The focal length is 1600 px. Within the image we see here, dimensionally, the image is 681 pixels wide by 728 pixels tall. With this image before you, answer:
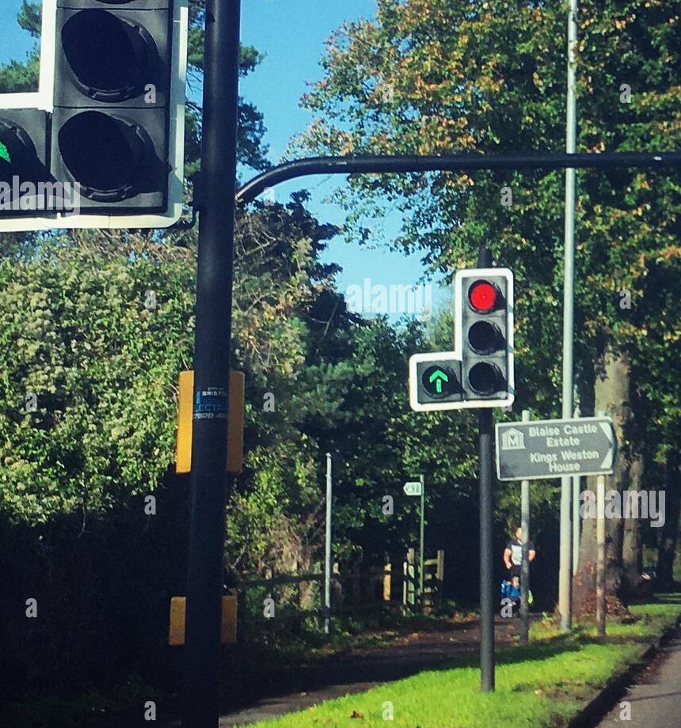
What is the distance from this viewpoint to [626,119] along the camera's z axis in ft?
95.8

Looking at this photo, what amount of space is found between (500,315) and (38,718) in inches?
222

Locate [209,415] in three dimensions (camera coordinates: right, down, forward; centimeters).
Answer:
(-57, 22, 693)

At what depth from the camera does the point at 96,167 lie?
20.9ft

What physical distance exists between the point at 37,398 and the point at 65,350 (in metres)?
0.89

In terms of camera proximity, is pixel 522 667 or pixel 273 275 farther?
pixel 273 275

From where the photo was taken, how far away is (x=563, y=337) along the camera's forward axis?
2820cm

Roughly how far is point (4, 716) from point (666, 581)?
50.9 m

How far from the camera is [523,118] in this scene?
29.5 m

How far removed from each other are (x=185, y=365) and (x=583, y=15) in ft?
38.9

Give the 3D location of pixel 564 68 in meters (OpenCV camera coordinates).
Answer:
(4.16, -5.48, 29.41)

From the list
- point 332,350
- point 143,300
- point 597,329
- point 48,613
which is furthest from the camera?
point 332,350

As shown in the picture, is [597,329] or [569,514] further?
[597,329]

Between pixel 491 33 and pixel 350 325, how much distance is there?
1437 centimetres

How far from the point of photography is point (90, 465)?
18492 mm

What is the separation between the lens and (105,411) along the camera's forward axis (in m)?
19.3

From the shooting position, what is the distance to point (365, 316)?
1723 inches

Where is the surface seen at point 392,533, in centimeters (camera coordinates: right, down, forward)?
(115, 377, 3558)

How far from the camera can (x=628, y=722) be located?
15031 millimetres

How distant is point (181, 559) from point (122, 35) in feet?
45.7

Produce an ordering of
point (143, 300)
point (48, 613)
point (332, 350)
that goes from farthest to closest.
point (332, 350), point (143, 300), point (48, 613)

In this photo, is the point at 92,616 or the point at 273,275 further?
the point at 273,275

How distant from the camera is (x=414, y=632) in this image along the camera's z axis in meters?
30.5
